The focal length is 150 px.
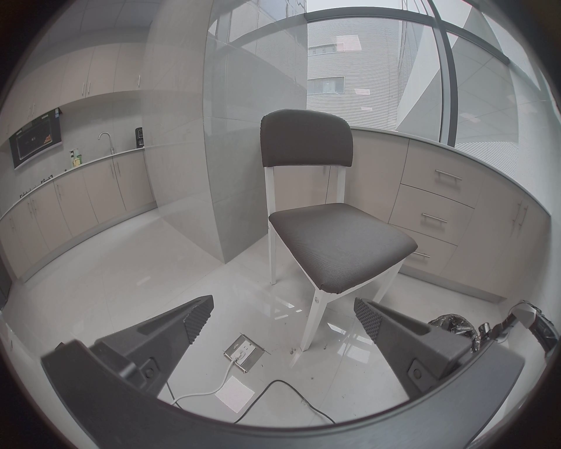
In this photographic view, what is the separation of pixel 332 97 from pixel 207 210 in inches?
51.02

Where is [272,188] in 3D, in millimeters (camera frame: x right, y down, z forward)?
(-28, -128, 535)

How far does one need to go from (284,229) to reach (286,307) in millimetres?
440

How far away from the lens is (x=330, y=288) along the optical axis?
266 millimetres

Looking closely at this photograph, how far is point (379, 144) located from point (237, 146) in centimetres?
70.8

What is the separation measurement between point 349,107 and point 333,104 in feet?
0.49

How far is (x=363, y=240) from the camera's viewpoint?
0.37m

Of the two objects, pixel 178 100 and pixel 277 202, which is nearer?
pixel 178 100

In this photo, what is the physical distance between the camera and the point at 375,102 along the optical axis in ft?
2.61

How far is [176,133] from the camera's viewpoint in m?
0.64

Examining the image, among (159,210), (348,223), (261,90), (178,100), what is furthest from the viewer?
(159,210)

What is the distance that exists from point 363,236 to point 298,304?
48.0 centimetres

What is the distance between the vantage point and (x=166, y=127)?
680mm

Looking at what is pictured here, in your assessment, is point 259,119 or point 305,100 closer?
point 259,119

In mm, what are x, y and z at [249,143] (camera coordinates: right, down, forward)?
(-170, -457, 777)

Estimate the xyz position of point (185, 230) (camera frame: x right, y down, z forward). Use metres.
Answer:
(-0.749, 0.044, 1.071)

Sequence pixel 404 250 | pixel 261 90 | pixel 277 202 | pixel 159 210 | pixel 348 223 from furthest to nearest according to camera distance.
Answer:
pixel 159 210, pixel 277 202, pixel 261 90, pixel 348 223, pixel 404 250

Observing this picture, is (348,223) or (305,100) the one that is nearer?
(348,223)

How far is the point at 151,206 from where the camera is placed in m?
1.57

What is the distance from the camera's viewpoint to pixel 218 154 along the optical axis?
2.084 feet

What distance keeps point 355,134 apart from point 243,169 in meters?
0.62

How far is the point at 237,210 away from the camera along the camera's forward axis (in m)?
0.87

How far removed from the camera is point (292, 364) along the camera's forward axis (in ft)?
1.44
